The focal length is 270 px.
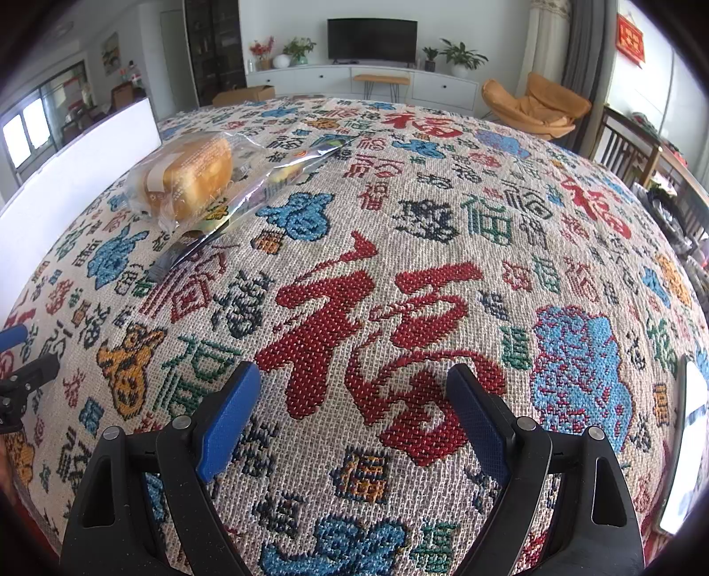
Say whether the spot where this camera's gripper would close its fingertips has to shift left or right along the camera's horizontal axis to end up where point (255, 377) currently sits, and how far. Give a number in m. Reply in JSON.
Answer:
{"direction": "left", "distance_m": 0.041}

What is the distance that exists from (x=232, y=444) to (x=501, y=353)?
126 millimetres

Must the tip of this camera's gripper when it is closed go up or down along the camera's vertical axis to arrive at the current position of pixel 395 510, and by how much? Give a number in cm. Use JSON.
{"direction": "down", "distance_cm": 4.7}

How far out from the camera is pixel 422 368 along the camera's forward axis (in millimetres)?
119

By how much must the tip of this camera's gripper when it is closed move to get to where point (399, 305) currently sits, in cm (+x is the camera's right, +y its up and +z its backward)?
(2.4, 3.1, -1.1)

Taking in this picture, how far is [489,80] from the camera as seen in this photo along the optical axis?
1.28 m

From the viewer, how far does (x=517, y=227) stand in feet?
0.59

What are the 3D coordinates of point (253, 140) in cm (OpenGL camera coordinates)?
(-12.3, 19.5, -29.3)

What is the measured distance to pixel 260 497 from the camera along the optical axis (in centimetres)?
8.2

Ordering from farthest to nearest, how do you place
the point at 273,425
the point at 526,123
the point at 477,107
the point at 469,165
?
the point at 477,107
the point at 526,123
the point at 469,165
the point at 273,425

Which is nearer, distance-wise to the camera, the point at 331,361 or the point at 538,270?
the point at 331,361

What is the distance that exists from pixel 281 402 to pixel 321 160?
21.6 centimetres

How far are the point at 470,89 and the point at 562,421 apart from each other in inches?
108.05

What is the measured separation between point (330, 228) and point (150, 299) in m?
0.13

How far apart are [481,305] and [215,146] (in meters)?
0.21

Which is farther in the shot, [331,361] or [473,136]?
[473,136]

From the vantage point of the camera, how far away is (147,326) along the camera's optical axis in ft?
0.43

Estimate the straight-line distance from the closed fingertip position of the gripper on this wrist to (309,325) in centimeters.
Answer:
3.0

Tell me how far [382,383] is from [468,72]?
9.344 feet

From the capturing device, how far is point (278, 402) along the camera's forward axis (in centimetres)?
10.8

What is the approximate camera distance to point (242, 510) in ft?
0.26

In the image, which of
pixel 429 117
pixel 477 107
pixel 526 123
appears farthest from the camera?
pixel 477 107

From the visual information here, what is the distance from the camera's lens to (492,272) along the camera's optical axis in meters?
0.15

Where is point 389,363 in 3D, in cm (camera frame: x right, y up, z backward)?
(1.8, -3.2, -12.1)

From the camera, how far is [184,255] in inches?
5.83

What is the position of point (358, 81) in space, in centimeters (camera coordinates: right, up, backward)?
(7.8, 198.8, -199.3)

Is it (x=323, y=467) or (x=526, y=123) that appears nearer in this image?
(x=323, y=467)
